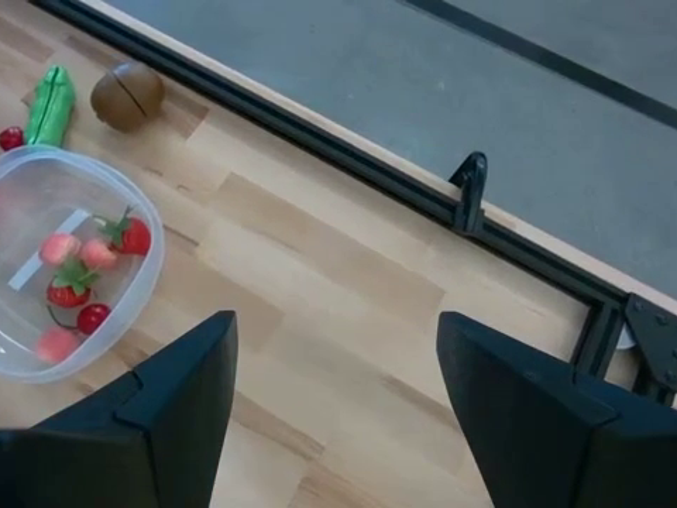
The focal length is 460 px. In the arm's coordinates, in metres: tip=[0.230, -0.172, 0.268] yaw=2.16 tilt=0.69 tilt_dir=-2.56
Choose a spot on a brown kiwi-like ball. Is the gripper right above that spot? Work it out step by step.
Brown kiwi-like ball: pixel (129, 91)
Spot straight below the gripper: (319, 387)
Gap right in the picture ≈ -0.165 m
Gap up in the picture ≈ 0.244 m
Picture right, in the arm's axes = (cos(yaw), sin(yaw)) = (cos(2.16), sin(2.16)) = (-0.556, 0.831)
Picture up, in the arm's axes = (-sin(yaw), cos(yaw)) = (-0.831, -0.556)
Move = gap right × picture right + gap up × picture up = -0.165 × (-0.556, 0.831) + 0.244 × (-0.831, -0.556) = (-0.111, -0.273) m
New position = tip + move = (0.230, -0.172) + (-0.111, -0.273) = (0.119, -0.445) m
Length of the move = √((-0.111)² + (-0.273)²) = 0.295 m
Lined up (within 0.02 m)? 0.295 ≥ 0.02, so no
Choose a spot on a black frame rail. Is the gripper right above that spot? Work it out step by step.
Black frame rail: pixel (665, 333)
Spot straight below the gripper: (319, 387)
Gap right in the picture ≈ 0.280 m
Gap up in the picture ≈ 0.040 m
Picture right, in the arm's axes = (cos(yaw), sin(yaw)) = (cos(2.16), sin(2.16)) = (-0.556, 0.831)
Picture up, in the arm's axes = (-sin(yaw), cos(yaw)) = (-0.831, -0.556)
Move = gap right × picture right + gap up × picture up = 0.280 × (-0.556, 0.831) + 0.040 × (-0.831, -0.556) = (-0.189, 0.210) m
New position = tip + move = (0.230, -0.172) + (-0.189, 0.210) = (0.041, 0.038) m
Length of the move = √((-0.189)² + 0.210²) = 0.283 m
Lined up (within 0.02 m)? 0.283 ≥ 0.02, so no
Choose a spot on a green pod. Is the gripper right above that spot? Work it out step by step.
Green pod: pixel (52, 103)
Spot straight below the gripper: (319, 387)
Gap right in the picture ≈ -0.240 m
Gap up in the picture ≈ 0.242 m
Picture right, in the arm's axes = (cos(yaw), sin(yaw)) = (cos(2.16), sin(2.16)) = (-0.556, 0.831)
Picture up, in the arm's axes = (-sin(yaw), cos(yaw)) = (-0.831, -0.556)
Move = gap right × picture right + gap up × picture up = -0.240 × (-0.556, 0.831) + 0.242 × (-0.831, -0.556) = (-0.068, -0.334) m
New position = tip + move = (0.230, -0.172) + (-0.068, -0.334) = (0.162, -0.506) m
Length of the move = √((-0.068)² + (-0.334)²) = 0.341 m
Lined up (within 0.02 m)? 0.341 ≥ 0.02, so no
